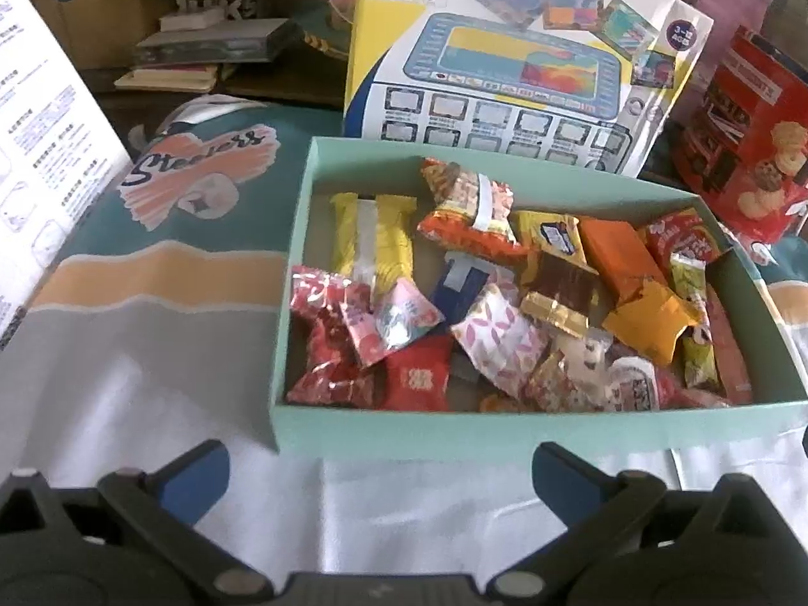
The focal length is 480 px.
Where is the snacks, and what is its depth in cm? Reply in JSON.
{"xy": [502, 303], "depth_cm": 31.1}
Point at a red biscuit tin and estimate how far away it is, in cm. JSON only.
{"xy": [764, 131], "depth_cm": 35.2}
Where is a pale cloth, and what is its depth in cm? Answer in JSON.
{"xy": [131, 406], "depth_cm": 26.3}
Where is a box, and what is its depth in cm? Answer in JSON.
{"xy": [502, 428], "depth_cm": 23.0}
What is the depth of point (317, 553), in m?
0.23
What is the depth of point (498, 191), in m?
0.36
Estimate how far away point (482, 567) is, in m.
0.23
